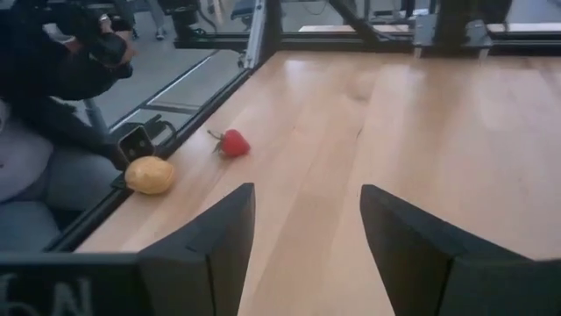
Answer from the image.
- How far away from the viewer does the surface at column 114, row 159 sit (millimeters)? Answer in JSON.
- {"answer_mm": 328}
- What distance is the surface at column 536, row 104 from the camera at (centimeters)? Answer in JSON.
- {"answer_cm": 38.1}
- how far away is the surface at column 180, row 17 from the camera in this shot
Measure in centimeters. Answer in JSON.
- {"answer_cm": 72.9}
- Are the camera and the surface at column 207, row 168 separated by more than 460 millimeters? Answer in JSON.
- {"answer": false}
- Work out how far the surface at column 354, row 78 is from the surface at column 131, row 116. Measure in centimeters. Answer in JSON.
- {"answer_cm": 259.5}
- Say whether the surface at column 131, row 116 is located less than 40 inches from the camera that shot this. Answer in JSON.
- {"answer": false}
